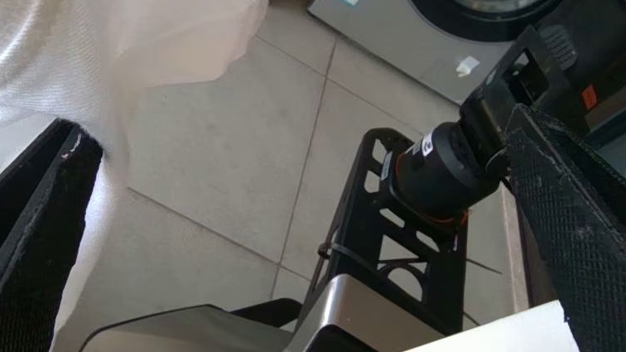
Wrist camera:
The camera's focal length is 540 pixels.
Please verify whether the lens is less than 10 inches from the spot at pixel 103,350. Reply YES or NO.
NO
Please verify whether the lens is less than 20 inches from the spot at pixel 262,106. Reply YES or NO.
NO
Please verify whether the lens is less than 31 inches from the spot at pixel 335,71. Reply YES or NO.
NO
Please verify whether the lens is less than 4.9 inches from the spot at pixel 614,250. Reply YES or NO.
YES
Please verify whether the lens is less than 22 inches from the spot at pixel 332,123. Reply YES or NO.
NO
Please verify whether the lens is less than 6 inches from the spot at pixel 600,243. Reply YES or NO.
YES
